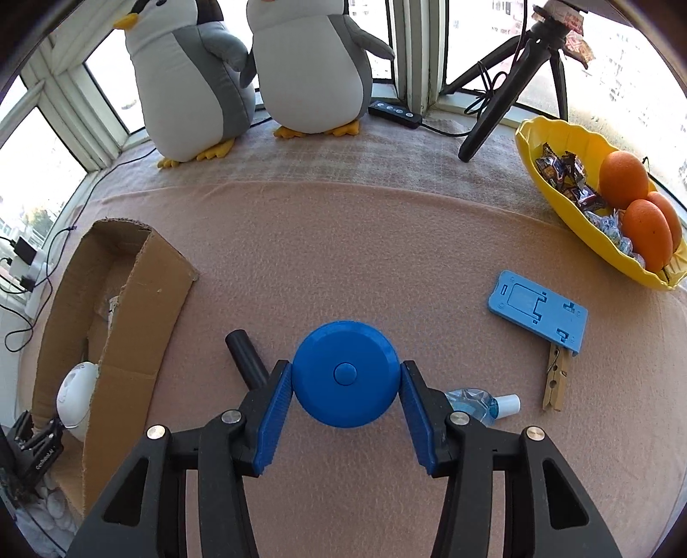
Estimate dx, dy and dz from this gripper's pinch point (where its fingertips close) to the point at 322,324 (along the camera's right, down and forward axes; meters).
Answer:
(-0.016, -0.019, 0.047)

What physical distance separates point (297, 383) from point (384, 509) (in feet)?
0.34

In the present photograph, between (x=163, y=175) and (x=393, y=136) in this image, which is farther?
(x=163, y=175)

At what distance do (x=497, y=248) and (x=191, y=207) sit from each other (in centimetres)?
30.5

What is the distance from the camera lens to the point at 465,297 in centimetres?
17.0

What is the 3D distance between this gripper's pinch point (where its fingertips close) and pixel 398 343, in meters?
0.05

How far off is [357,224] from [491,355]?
13.9 cm

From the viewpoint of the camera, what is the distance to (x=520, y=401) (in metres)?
0.14

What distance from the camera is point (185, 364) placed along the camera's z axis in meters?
0.18

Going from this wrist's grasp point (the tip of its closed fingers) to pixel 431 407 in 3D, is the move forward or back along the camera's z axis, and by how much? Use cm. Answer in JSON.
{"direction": "back", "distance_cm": 4.8}

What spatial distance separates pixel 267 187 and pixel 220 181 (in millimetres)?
75

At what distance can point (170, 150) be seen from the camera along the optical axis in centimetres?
27.3

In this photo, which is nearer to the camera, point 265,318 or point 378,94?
point 265,318

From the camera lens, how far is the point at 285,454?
144mm

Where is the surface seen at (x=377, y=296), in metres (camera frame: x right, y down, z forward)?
(0.022, -0.002, 0.179)

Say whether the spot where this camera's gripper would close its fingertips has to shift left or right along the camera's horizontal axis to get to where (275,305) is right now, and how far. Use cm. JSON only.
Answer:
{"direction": "left", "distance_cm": 5.1}

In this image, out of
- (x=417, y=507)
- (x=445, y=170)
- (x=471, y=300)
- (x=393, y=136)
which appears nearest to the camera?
(x=417, y=507)

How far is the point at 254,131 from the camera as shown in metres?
0.30

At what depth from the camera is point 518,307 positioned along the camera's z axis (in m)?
0.15

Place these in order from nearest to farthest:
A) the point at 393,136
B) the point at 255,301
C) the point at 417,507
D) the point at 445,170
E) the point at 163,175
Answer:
the point at 417,507 < the point at 255,301 < the point at 445,170 < the point at 393,136 < the point at 163,175

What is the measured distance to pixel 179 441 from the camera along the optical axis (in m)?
0.06

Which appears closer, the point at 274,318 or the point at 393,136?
the point at 274,318

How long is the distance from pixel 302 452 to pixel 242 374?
6.3 centimetres

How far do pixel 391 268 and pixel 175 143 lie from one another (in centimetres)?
33.7

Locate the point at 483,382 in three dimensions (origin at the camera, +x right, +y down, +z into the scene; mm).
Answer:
(88, 53, 146)

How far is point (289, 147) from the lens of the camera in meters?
0.27

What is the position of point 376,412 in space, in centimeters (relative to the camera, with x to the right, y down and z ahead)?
(1.3, 4.8, 10.5)
